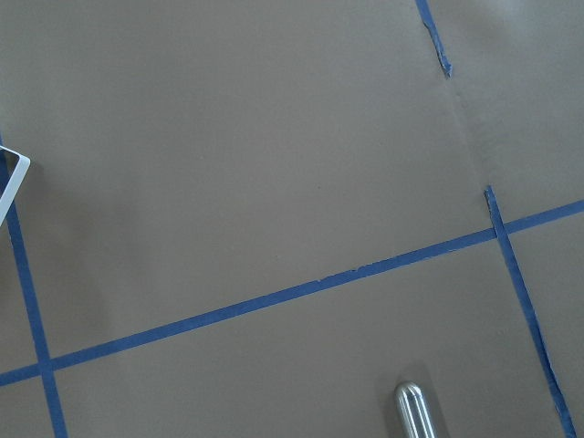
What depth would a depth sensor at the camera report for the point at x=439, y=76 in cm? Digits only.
38.9
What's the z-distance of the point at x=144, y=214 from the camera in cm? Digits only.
36.4
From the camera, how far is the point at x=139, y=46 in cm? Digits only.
38.2
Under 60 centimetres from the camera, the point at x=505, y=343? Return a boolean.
True
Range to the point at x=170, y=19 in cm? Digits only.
38.6
